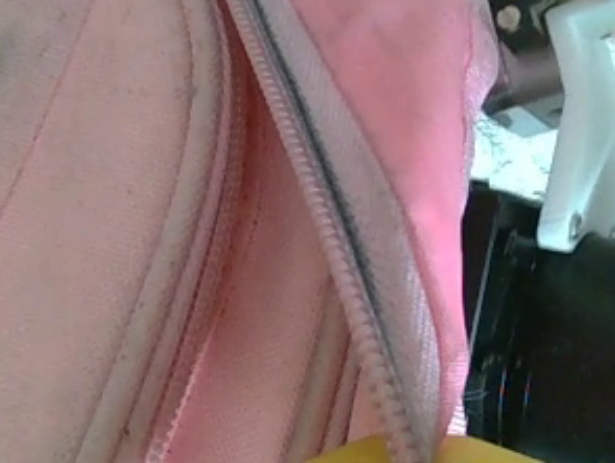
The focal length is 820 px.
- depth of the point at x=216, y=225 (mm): 130
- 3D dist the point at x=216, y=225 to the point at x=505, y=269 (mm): 63
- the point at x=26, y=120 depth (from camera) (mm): 131
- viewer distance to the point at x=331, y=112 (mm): 96
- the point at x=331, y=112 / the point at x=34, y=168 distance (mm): 57
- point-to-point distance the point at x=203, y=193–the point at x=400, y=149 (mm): 43
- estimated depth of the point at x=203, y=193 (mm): 128
